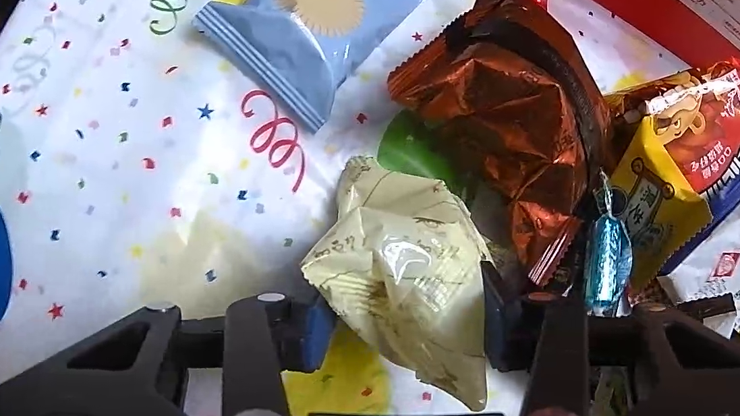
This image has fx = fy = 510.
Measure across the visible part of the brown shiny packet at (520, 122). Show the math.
Physical size ≈ 5.8 cm
Endpoints: (464, 166), (588, 71)
Size in the image = sqrt((588 - 464)^2 + (166 - 71)^2) = 156 px
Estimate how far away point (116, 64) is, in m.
0.16
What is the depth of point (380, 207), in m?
0.14
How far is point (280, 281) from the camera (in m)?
0.17
